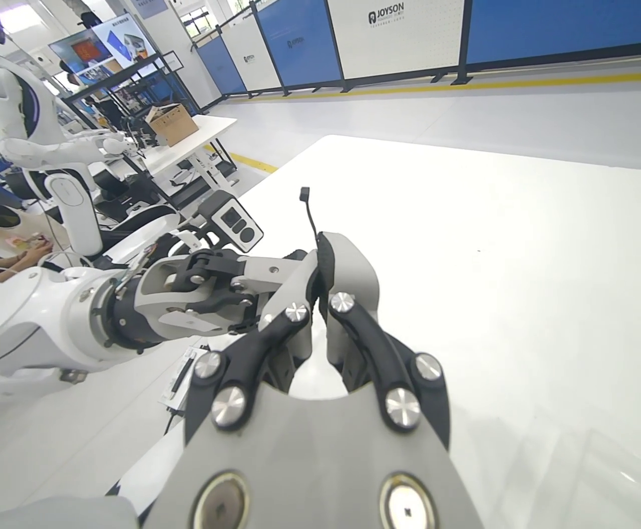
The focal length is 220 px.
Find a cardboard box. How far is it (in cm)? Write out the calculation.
Pixel: (170, 121)
Endpoints: (155, 131), (186, 110)
Span in the image = sqrt((186 - 155)^2 + (131 - 110)^2) = 37 px
Real span ≈ 22.1 cm
Depth = focal length * real span / span in the image = 220 * 22.1 / 37 = 131.4 cm
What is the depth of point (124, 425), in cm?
105.7
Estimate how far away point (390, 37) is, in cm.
210.6
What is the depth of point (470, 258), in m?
0.302
